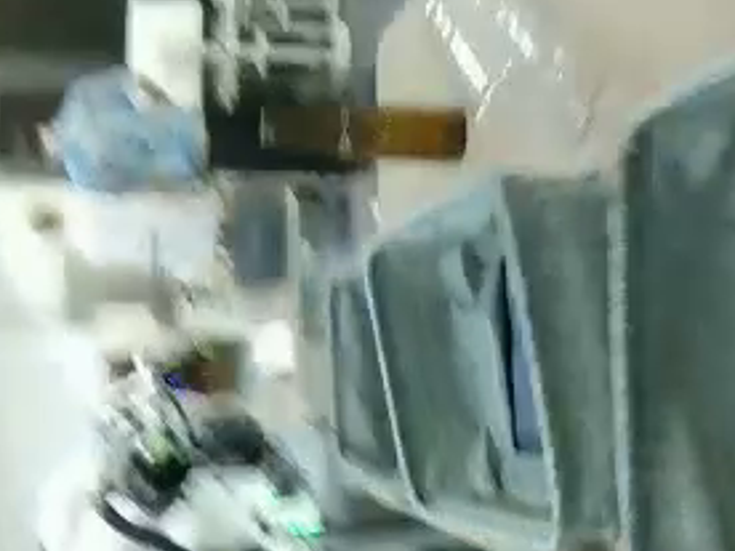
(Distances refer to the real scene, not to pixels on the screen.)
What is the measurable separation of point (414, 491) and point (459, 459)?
0.154ft

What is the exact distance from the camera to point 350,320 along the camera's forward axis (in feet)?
3.595

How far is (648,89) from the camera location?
22.30 inches

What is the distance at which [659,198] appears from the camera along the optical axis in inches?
17.10

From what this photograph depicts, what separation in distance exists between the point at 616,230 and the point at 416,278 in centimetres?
36.4

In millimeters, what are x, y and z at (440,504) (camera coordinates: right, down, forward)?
(57, 184, 755)

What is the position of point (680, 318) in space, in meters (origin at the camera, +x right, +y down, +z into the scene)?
(0.146, 0.020, 0.434)

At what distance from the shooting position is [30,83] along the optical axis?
17.067ft

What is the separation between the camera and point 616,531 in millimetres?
509

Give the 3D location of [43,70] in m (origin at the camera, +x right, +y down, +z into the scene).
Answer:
(-1.870, -1.165, 5.229)

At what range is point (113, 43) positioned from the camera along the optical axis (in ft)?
17.524

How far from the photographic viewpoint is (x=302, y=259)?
262.2 centimetres

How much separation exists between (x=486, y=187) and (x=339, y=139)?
1.243ft

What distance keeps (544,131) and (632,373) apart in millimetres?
335

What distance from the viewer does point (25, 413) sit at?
4.849 meters

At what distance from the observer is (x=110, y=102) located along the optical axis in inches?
184.75
